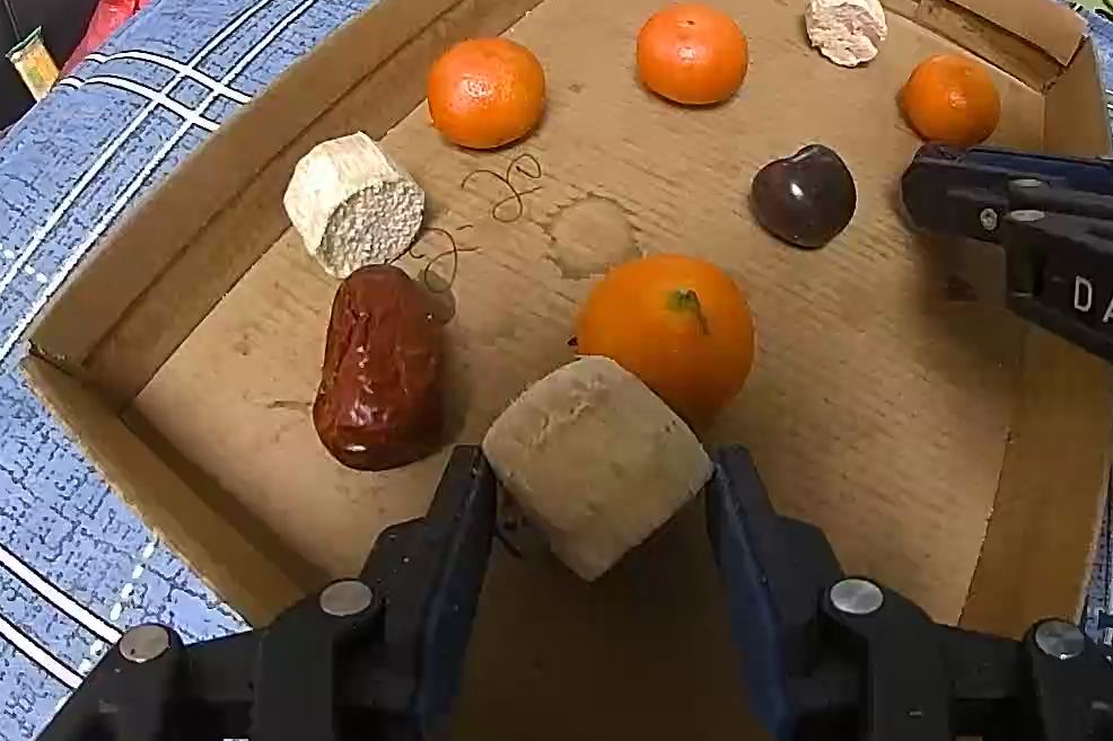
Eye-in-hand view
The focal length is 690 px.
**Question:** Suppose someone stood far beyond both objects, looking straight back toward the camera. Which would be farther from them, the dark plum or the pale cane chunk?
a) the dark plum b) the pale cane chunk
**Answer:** b

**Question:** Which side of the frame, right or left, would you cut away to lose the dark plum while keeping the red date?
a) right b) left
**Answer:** a

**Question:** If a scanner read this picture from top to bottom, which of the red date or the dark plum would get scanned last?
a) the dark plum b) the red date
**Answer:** b

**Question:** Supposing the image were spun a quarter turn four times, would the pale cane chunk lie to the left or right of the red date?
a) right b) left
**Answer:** a

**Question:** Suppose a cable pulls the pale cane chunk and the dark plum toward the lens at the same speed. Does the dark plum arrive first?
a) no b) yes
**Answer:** a

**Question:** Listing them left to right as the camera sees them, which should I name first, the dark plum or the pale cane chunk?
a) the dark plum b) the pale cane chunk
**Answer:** b

